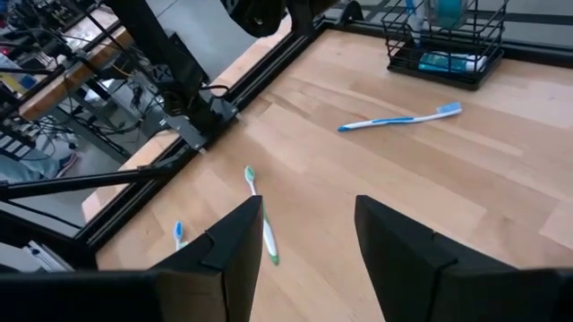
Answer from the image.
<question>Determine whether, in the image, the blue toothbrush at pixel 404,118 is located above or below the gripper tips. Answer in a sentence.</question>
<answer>The blue toothbrush at pixel 404,118 appears above the gripper tips in the image.</answer>
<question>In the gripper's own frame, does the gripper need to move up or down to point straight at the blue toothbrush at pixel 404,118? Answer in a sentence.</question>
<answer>In the gripper's frame, the vertical direction toward the blue toothbrush at pixel 404,118 is down.</answer>
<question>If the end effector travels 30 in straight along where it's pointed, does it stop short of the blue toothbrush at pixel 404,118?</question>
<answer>No.</answer>
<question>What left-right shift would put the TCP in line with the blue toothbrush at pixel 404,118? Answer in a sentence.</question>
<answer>Measured sideways from the fingers, the position of the blue toothbrush at pixel 404,118 is 176 mm right.</answer>
